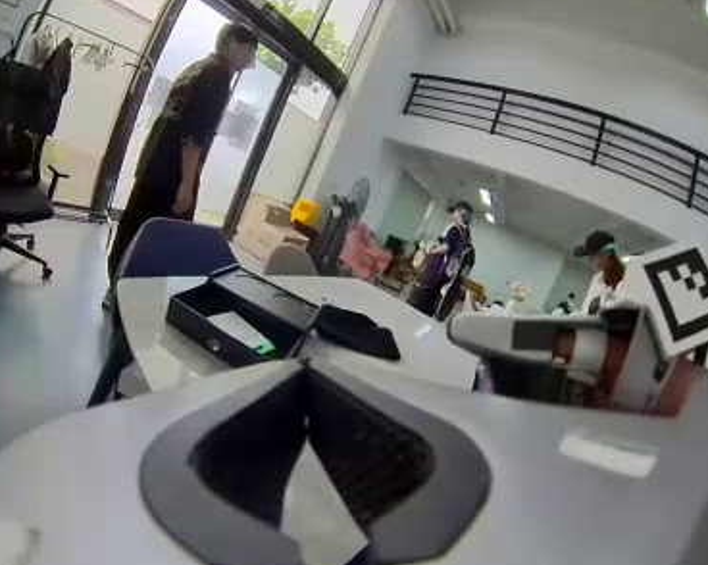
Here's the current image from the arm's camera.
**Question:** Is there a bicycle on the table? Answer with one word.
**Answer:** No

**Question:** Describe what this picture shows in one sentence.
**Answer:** A tilted, wide-angle view of a bright indoor room with pale tables, an open dark box, chairs and several people, with a balcony railing above.

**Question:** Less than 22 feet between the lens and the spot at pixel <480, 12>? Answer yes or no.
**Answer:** Yes

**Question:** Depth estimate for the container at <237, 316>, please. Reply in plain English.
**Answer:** The container at <237, 316> sits about 1.9 feet away.

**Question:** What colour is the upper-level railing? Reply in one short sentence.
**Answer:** The railing is black.

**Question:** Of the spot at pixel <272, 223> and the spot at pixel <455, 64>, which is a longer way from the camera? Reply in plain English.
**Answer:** My answer is the spot at pixel <455, 64>.

